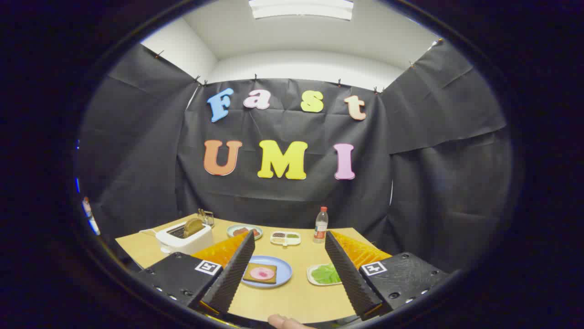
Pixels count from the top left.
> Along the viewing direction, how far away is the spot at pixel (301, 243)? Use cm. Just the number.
68.8
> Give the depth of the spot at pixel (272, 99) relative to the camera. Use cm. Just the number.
112.1
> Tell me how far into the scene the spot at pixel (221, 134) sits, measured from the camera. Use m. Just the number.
1.056
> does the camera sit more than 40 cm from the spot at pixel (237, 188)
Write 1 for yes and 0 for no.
1
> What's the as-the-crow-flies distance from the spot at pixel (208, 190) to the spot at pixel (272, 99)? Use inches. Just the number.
39.3
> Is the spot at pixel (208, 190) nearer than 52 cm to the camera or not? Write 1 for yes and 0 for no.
0
